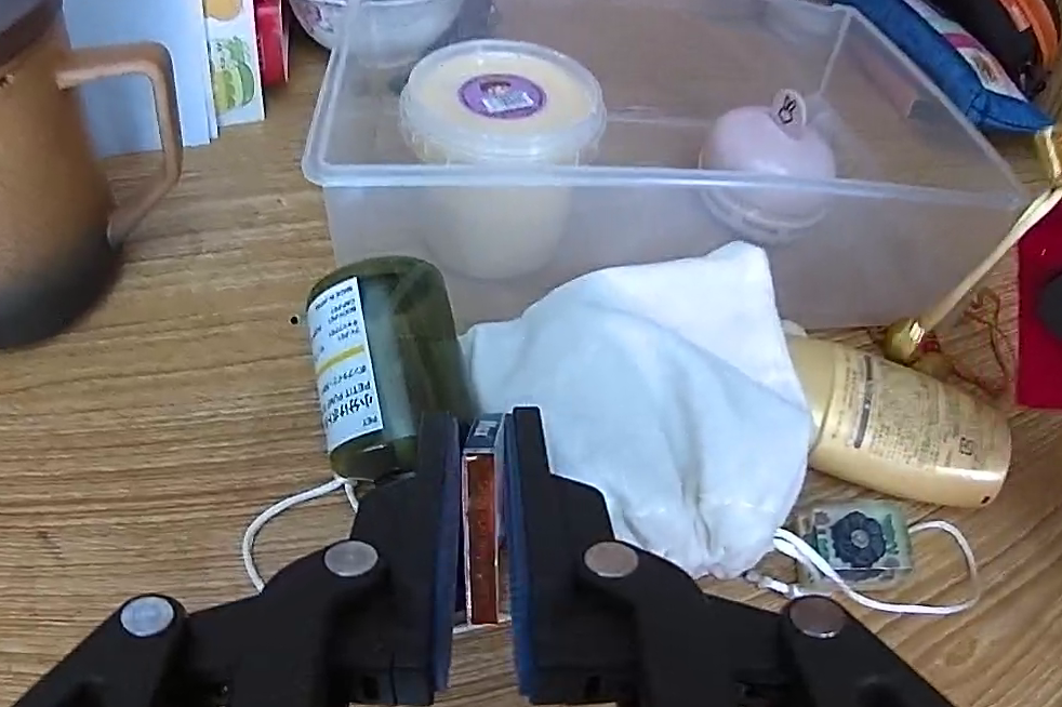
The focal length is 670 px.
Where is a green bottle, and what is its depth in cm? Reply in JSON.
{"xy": [384, 364], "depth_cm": 16.1}
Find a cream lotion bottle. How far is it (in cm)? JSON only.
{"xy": [908, 424], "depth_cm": 17.9}
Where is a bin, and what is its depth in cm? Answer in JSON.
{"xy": [898, 256], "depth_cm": 20.9}
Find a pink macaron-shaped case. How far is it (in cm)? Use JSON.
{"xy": [773, 154], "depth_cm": 25.1}
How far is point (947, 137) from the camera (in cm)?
23.4
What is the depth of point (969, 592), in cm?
15.9
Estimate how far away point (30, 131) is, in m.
0.162
